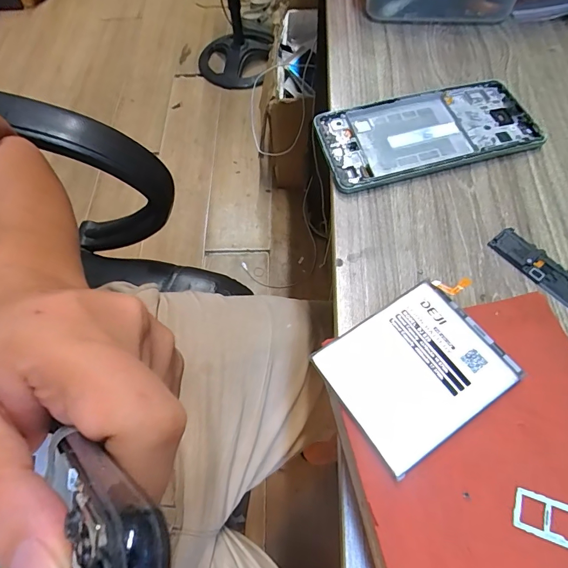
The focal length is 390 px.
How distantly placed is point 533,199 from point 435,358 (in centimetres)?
16.3

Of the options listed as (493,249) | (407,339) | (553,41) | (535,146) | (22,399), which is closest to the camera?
(22,399)

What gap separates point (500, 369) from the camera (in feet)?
0.574

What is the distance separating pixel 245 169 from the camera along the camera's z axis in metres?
1.246

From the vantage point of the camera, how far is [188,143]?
1296mm

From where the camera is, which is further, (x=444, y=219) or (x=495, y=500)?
(x=444, y=219)

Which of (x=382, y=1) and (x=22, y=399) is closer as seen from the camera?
(x=22, y=399)

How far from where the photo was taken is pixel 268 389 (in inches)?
15.84

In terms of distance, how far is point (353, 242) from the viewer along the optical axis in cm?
26.0

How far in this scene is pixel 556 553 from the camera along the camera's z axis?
0.149 m

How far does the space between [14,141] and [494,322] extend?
0.366 m

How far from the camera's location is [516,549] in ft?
0.491

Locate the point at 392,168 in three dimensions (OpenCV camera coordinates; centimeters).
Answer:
(7.7, -8.3, 28.0)

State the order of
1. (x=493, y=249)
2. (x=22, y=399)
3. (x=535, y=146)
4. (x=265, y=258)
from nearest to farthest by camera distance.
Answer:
(x=22, y=399), (x=493, y=249), (x=535, y=146), (x=265, y=258)

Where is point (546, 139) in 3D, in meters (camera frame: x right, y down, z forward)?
(0.189, -0.104, 0.282)

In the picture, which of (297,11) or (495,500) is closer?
(495,500)

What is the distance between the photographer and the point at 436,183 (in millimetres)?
278

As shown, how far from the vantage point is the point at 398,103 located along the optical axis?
0.302 meters

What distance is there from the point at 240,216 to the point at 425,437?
1074mm

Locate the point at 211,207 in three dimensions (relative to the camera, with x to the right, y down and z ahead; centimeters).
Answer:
(-22.7, -24.2, 123.5)

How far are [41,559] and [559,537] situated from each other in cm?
17.6

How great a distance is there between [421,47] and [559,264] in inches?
8.58

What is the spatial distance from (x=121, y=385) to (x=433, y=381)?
13.1cm
